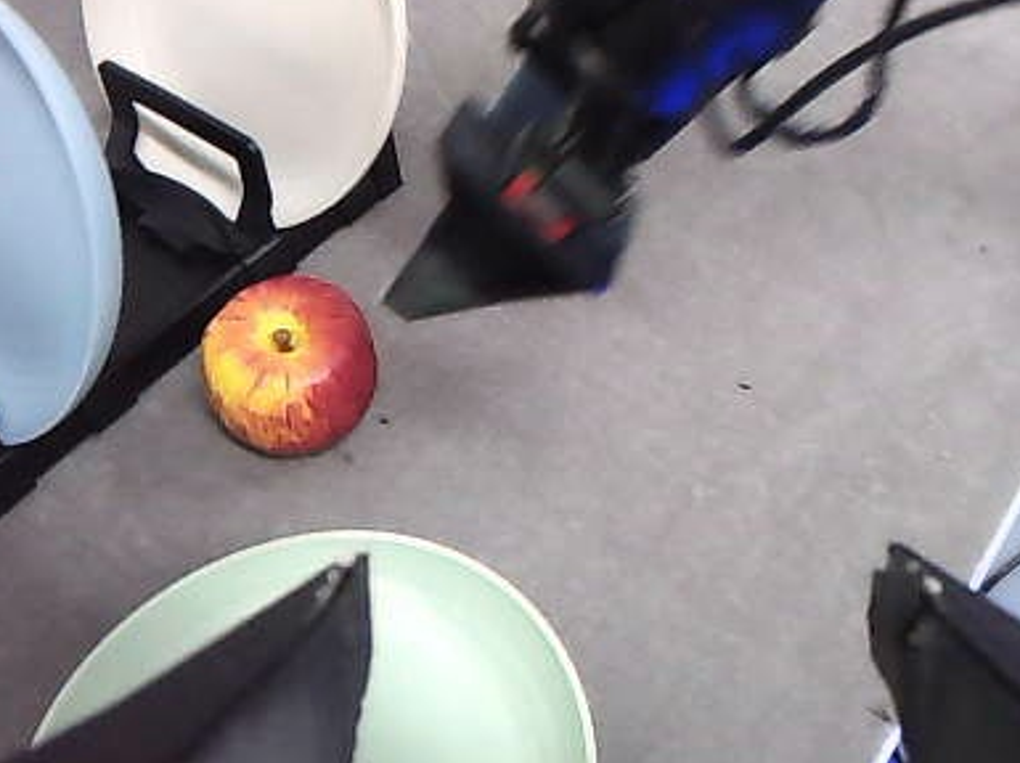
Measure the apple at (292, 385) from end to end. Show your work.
True span ~ 7.6 cm
Edges: (272, 278), (306, 452)
Span in the image = sqrt((306 - 272)**2 + (452 - 278)**2) = 177 px
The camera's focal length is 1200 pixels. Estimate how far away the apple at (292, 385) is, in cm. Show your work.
Distance = focal length * true span / span in the image = 1200 * 7.6 / 177 = 51.5 cm
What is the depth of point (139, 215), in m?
0.606
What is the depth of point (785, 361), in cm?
57.8
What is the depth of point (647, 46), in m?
0.355
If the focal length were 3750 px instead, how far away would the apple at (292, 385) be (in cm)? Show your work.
Distance = focal length * true span / span in the image = 3750 * 7.6 / 177 = 161.0 cm
